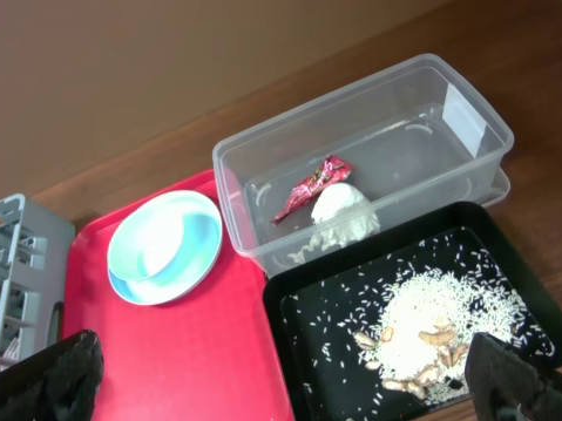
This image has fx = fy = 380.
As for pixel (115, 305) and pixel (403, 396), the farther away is pixel (115, 305).
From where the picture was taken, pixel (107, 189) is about 686 millimetres away.
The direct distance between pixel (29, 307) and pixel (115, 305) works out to 105 millimetres.
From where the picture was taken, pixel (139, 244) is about 581 millimetres away.
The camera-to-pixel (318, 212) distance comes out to 482 millimetres.
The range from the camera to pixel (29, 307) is 502 millimetres.
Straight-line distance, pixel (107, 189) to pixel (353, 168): 441 millimetres.
